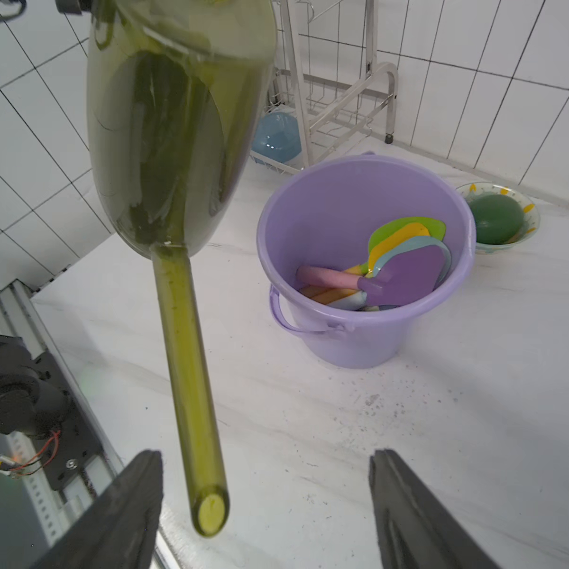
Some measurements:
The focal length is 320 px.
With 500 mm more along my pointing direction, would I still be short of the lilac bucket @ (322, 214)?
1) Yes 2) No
2
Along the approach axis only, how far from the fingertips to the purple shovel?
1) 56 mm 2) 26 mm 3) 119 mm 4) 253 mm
4
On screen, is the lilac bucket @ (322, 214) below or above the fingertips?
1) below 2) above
2
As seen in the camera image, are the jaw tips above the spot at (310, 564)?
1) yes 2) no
1
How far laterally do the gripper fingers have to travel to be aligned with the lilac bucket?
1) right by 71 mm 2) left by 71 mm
1
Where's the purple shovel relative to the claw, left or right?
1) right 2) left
1
